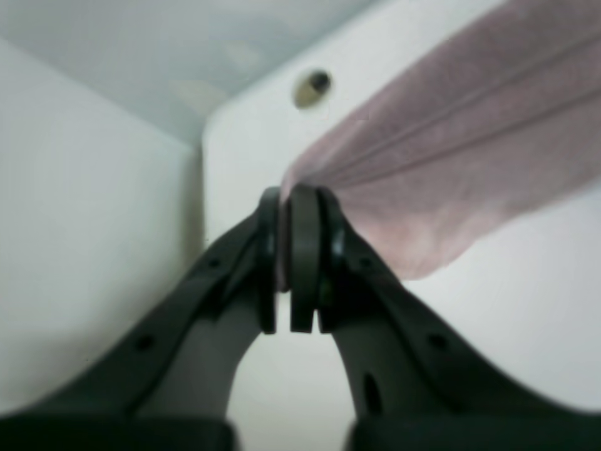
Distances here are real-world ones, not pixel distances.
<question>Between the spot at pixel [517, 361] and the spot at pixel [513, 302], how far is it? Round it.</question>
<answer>5 cm</answer>
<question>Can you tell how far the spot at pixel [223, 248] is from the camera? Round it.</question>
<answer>9 cm</answer>
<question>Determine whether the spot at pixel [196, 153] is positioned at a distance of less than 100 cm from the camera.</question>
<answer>yes</answer>
